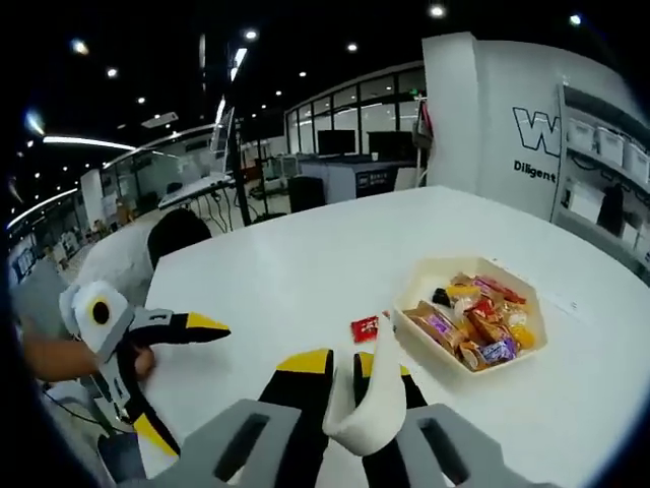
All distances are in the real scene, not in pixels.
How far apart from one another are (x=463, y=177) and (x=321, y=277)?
7.754ft

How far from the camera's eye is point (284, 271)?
0.355 metres

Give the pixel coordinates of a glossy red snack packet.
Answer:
(365, 326)

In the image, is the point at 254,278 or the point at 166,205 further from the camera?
the point at 166,205

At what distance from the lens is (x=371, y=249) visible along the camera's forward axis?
0.407 metres

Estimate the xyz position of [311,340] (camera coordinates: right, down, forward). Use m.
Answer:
(-0.029, 0.096, 0.229)

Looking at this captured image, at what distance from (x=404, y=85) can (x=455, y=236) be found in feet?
11.974

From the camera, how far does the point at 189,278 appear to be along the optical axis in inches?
13.59

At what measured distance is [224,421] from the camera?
43 mm

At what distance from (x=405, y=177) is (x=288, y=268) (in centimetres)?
229.6

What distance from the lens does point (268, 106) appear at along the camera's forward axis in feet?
13.900

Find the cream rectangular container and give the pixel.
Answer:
(469,276)

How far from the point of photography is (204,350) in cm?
20.7

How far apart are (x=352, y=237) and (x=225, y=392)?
0.376m

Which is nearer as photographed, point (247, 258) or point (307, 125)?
point (247, 258)

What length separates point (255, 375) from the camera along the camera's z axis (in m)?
0.185

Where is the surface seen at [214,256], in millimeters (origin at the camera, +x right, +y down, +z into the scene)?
(-266, 4, 415)

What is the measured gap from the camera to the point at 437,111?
6.156ft

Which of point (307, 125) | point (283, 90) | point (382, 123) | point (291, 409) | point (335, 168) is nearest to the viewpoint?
point (291, 409)
